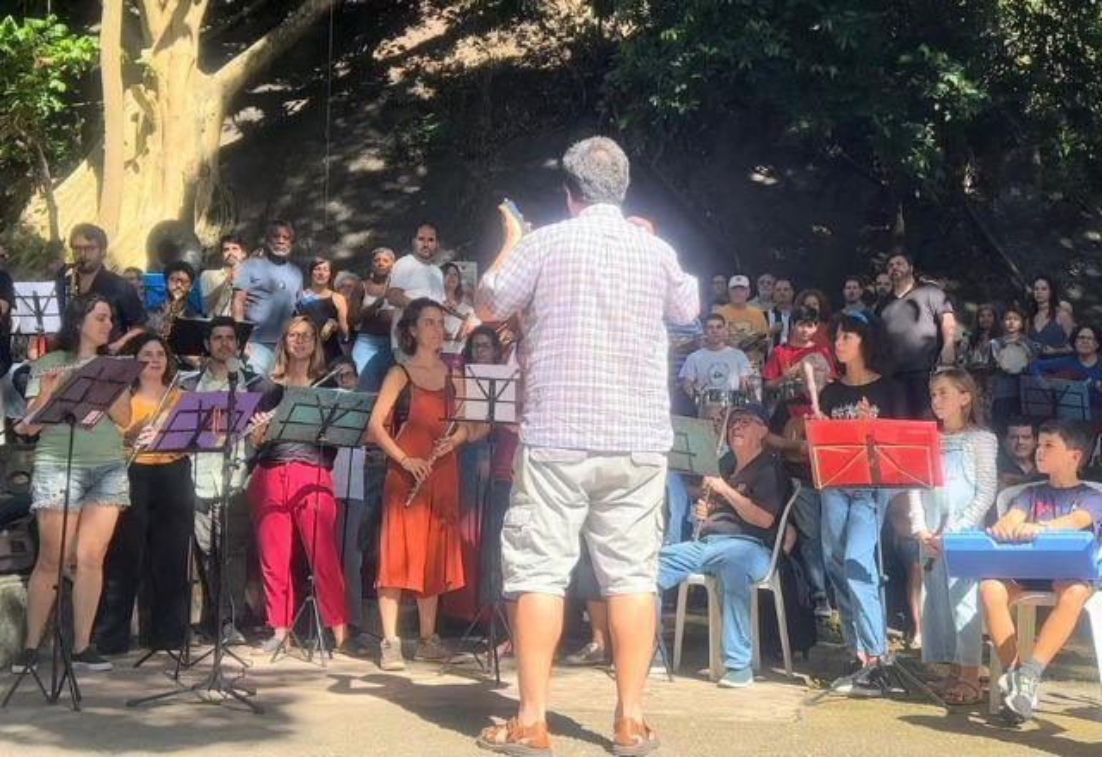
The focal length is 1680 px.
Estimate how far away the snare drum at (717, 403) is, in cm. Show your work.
Opposite edges: (695, 399), (739, 399)
Real size: about 32.6 cm
Apparent size = 739 - 695 = 44 px
Distance = focal length * real size / apparent size = 1680 * 32.6 / 44 = 1244.7 cm
